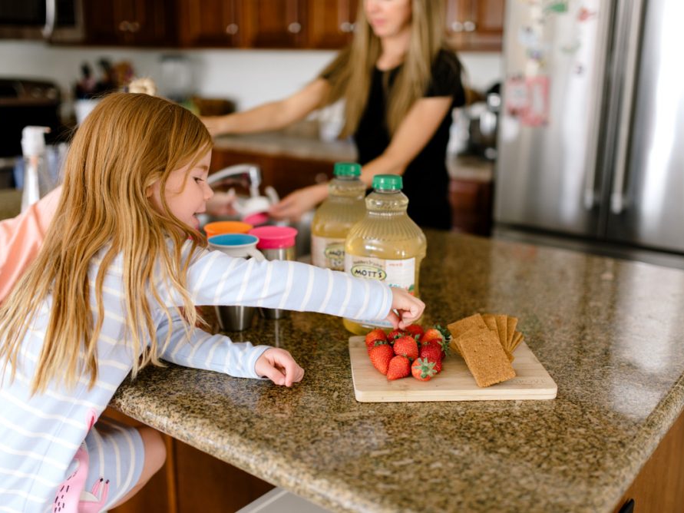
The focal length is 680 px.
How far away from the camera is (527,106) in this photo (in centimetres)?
281

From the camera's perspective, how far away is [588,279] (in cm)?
150

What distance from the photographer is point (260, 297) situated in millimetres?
998

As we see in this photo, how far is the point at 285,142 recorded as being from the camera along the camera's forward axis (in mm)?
3867

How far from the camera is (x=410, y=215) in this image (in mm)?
2143

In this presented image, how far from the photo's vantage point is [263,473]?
81cm

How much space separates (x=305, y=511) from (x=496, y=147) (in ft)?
7.58

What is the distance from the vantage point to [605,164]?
269cm

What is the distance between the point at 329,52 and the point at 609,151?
1.91 meters

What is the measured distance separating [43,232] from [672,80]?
2217 mm

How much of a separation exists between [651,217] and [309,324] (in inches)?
75.1

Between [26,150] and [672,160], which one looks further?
[672,160]

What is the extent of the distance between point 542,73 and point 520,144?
302 mm

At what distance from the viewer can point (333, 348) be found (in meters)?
1.12

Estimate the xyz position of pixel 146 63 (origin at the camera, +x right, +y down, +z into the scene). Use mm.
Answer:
(-1364, -1346, 4796)

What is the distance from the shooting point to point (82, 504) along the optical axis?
1050 mm

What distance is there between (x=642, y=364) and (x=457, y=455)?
16.6 inches

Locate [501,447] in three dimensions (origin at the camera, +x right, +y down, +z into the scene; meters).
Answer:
(0.19, 0.23, 0.82)

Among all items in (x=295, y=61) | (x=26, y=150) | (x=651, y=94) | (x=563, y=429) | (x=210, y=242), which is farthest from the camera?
(x=295, y=61)

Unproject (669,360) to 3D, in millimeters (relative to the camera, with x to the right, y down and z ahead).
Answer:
(516, 164, 1072)

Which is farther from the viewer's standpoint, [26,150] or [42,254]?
[26,150]

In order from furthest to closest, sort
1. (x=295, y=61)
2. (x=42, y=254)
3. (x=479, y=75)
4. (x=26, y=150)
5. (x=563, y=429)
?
1. (x=295, y=61)
2. (x=479, y=75)
3. (x=26, y=150)
4. (x=42, y=254)
5. (x=563, y=429)

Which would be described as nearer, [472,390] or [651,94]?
[472,390]
